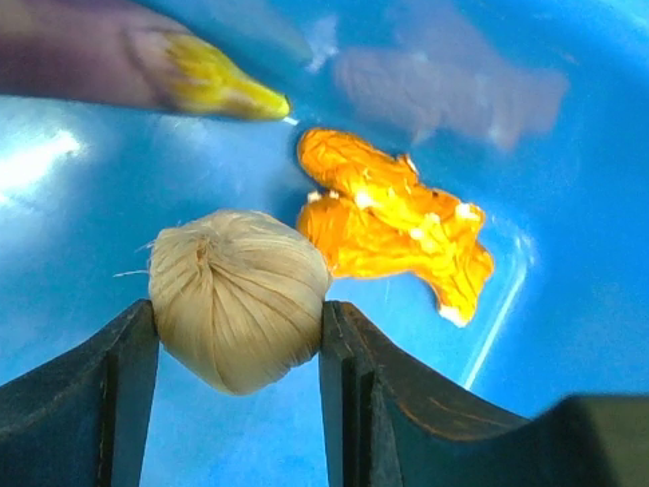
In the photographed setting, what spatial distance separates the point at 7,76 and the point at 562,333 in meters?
0.209

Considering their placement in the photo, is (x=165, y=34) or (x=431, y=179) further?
(x=431, y=179)

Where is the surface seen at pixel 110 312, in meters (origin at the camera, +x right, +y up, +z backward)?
(-0.075, -0.024, -0.198)

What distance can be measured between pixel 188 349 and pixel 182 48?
0.085 m

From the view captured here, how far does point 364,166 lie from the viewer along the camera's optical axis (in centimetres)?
20.0

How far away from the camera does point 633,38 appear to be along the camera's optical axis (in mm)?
97

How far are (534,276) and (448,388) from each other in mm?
169

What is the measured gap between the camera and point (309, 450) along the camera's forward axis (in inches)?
9.32

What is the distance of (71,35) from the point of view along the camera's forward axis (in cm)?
14.7

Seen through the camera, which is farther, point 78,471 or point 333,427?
point 333,427

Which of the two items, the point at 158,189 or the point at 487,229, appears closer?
the point at 158,189

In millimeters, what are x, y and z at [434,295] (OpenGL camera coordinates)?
(43, -21, -238)

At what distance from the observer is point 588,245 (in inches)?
8.67

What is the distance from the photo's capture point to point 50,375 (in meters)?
0.089

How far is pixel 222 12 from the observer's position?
15.3 cm

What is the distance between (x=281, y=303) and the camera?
13.6cm

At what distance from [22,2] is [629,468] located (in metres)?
0.159

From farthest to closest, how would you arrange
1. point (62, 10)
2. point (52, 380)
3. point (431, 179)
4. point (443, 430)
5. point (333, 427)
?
point (431, 179)
point (62, 10)
point (333, 427)
point (52, 380)
point (443, 430)

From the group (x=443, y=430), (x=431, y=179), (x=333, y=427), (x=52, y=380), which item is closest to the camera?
(x=443, y=430)

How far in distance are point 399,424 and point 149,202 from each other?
0.482 feet

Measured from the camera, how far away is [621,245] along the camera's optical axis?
20.4 centimetres

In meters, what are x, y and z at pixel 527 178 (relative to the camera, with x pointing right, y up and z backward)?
(0.066, 0.021, -0.197)

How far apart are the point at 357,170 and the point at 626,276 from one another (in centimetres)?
10.0
